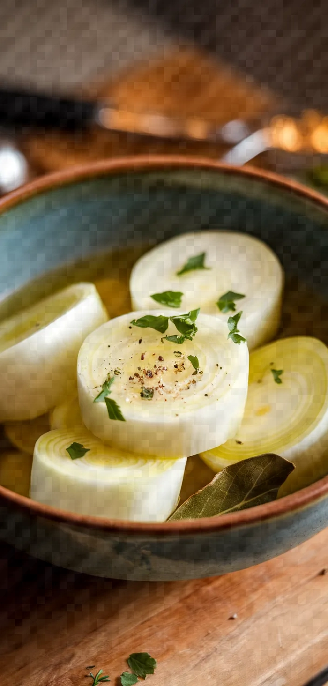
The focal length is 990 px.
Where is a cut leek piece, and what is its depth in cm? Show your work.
Position in the image: (161, 387)
Endpoints: (78, 381), (246, 391)
Apparent size = sqrt((246 - 78)^2 + (391 - 381)^2) = 168 px
Actual size: about 4.0 cm
Distance = focal length * actual size / apparent size = 990 * 4.0 / 168 = 23.6 cm
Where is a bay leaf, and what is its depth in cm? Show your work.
Position in the image: (238, 487)
Endpoints: (168, 520), (291, 462)
Apparent size = sqrt((291 - 168)^2 + (520 - 462)^2) = 136 px
Actual size: about 3.1 cm
Distance = focal length * actual size / apparent size = 990 * 3.1 / 136 = 22.6 cm
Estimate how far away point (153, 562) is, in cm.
20.2
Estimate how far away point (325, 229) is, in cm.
27.4
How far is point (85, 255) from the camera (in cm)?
30.5
